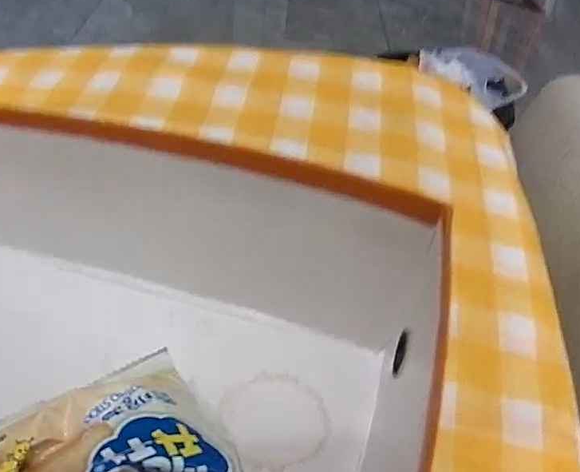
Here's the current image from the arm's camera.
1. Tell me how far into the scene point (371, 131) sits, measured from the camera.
48.4cm, roughly.
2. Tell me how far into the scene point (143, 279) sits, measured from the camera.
34.1cm, roughly.
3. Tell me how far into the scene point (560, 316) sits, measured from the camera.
57.8cm, roughly.
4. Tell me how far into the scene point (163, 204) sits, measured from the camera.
29.4cm, roughly.
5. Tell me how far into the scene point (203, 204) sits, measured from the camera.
28.8cm, roughly.
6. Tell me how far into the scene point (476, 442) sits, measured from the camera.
30.5cm, roughly.
